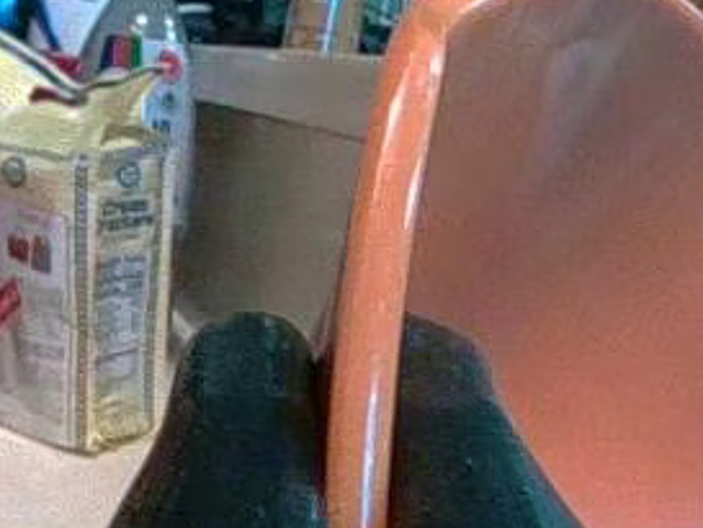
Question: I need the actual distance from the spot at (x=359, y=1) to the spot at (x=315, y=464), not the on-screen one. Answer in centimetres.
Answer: 69.2 centimetres

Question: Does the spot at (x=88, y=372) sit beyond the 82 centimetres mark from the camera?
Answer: no

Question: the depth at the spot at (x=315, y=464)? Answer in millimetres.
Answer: 70 millimetres

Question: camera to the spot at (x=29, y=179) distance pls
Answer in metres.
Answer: 0.512 metres

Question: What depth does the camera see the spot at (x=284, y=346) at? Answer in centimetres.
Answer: 8.5 centimetres

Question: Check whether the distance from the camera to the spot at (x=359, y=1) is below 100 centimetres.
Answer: yes

